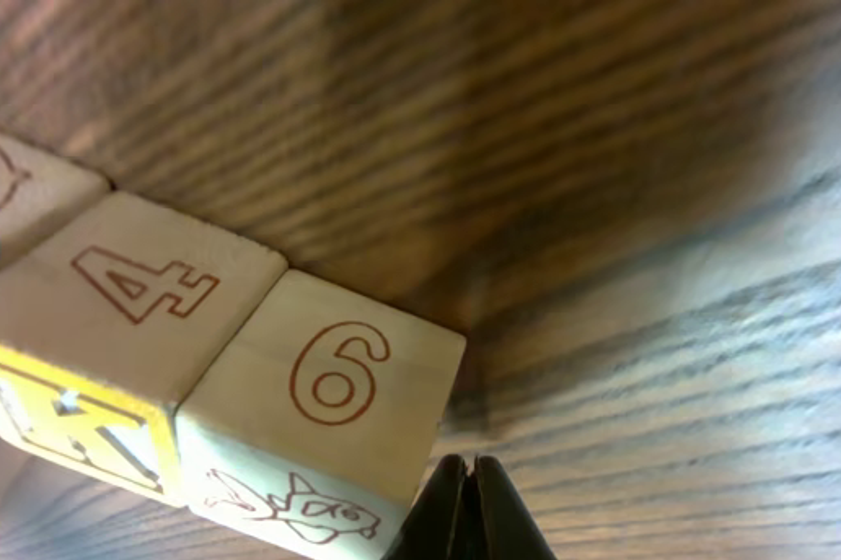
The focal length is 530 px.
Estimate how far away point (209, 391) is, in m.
0.072
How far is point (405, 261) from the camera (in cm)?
8.0
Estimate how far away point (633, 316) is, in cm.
7.6
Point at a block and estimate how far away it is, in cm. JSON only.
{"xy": [310, 414], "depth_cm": 7.3}
